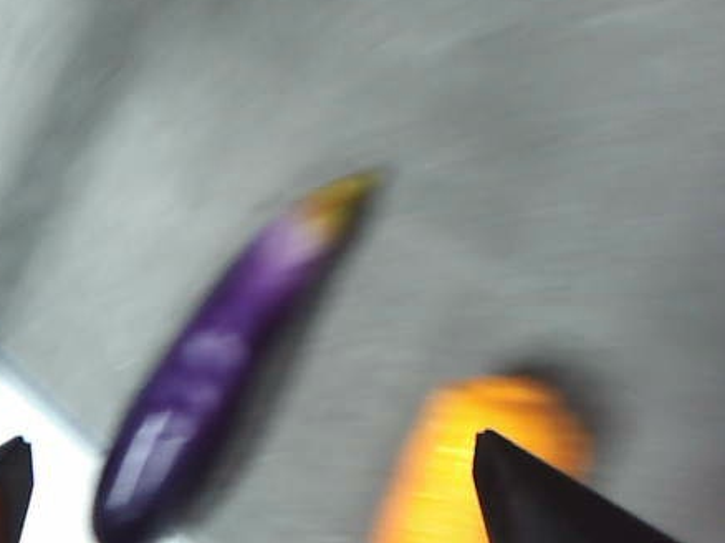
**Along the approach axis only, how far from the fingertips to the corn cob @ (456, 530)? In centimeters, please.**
8.6 cm.

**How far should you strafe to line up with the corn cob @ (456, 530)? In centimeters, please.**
6.3 cm right.

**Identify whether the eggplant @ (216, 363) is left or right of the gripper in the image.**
Left.

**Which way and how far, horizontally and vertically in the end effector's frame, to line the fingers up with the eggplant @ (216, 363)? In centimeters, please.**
1.6 cm left, then 7.2 cm down.

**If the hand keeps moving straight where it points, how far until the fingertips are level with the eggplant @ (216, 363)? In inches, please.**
6.6 in.

